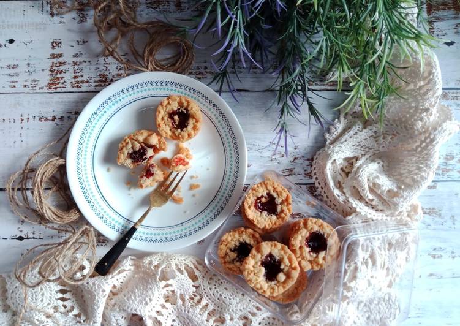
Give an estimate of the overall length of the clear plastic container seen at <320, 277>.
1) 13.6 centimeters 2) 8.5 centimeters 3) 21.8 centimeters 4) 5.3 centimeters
3)
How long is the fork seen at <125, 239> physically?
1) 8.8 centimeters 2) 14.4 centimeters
2)
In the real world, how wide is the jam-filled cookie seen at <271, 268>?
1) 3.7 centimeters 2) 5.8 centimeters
2)
